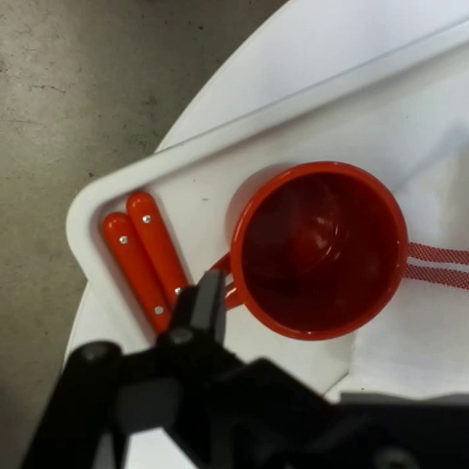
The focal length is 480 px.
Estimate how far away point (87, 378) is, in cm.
9.7
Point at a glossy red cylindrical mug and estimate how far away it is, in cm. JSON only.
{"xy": [314, 261], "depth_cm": 30.2}
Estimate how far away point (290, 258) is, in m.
0.30
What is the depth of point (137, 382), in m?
0.11
